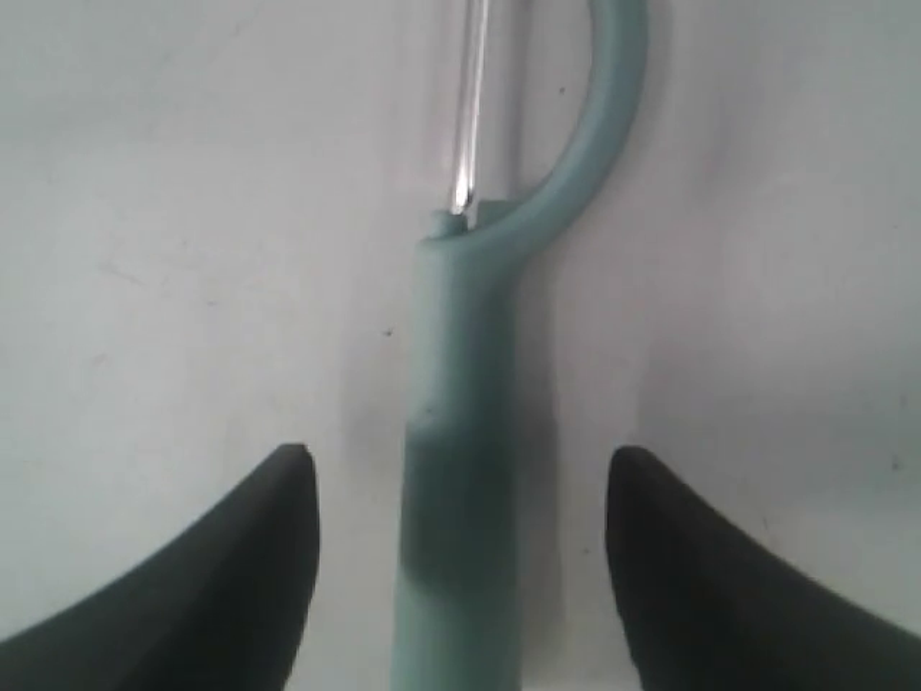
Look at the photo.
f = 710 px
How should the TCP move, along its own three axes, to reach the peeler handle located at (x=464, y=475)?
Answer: Right 0.1 inches / up 0.2 inches / back 0.0 inches.
